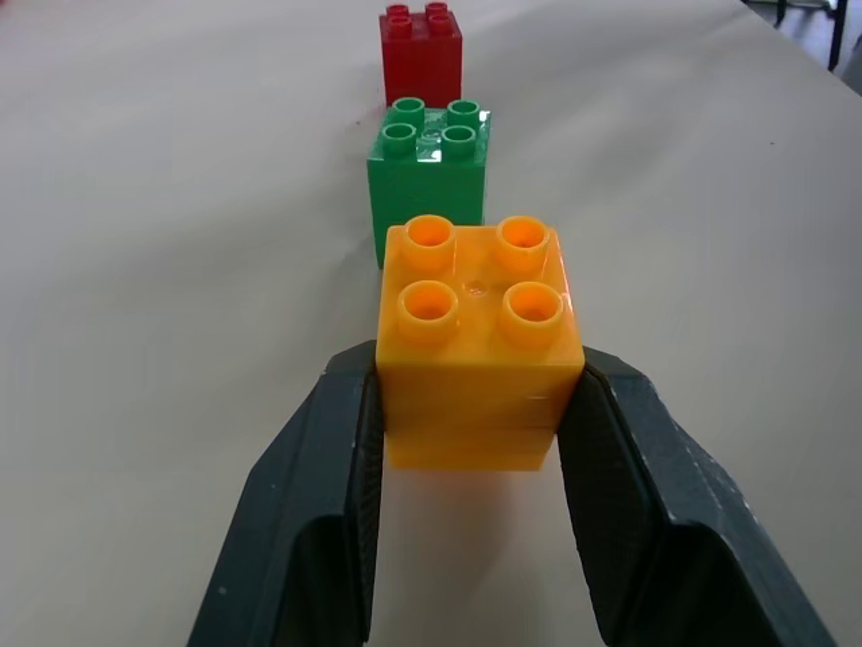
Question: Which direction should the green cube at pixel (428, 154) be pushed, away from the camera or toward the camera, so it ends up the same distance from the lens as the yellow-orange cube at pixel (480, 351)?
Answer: Toward the camera

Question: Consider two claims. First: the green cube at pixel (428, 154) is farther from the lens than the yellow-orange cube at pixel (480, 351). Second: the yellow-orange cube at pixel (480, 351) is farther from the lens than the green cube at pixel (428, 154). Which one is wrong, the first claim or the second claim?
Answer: The second claim

